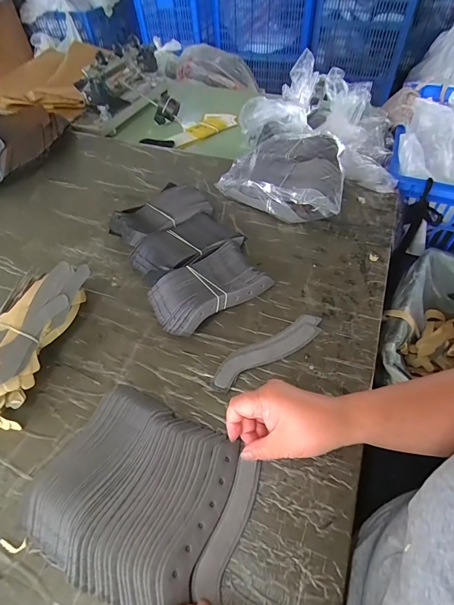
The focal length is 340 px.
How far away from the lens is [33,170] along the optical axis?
0.755m

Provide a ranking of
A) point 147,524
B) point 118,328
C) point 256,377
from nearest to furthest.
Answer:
point 147,524 < point 256,377 < point 118,328

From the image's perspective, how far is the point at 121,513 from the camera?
1.081 feet

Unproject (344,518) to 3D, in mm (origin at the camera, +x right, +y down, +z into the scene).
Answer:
(115, 211, 331)

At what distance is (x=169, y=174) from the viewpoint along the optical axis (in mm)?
739

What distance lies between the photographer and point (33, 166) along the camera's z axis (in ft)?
2.467

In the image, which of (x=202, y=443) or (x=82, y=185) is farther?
(x=82, y=185)

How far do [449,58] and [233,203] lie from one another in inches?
53.68

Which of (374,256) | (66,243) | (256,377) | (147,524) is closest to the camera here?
(147,524)

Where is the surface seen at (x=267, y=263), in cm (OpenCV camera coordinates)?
(6.5, -6.2, 54.7)

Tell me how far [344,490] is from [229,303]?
0.881 feet

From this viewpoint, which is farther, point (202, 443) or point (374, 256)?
point (374, 256)

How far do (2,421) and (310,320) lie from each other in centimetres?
40.3

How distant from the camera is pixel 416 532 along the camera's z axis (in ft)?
0.788

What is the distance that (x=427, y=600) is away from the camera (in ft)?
0.673

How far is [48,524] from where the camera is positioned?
0.323 metres

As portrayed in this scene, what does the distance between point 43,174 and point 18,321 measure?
47.9 cm

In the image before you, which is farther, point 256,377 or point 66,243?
point 66,243

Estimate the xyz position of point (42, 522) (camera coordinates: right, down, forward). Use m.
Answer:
(-0.178, 0.212, 0.326)

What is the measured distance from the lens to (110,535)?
31.7 cm

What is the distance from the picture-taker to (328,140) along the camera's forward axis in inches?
24.54

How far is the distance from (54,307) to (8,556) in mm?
271

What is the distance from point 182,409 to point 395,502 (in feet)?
0.868
